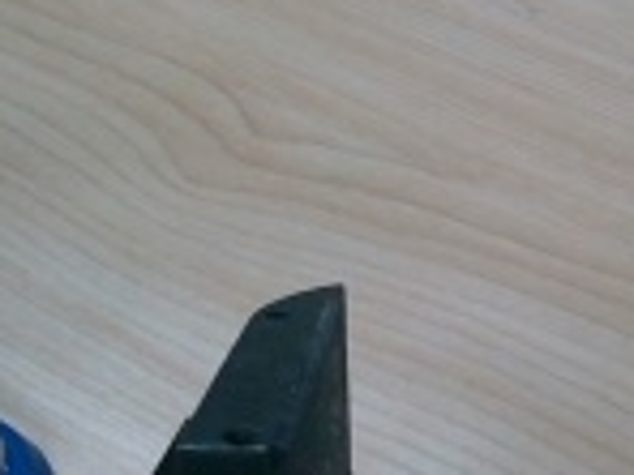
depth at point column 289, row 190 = 10.2 in.
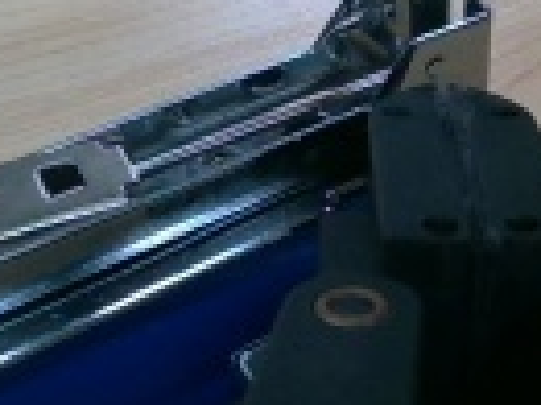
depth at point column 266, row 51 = 6.9 in.
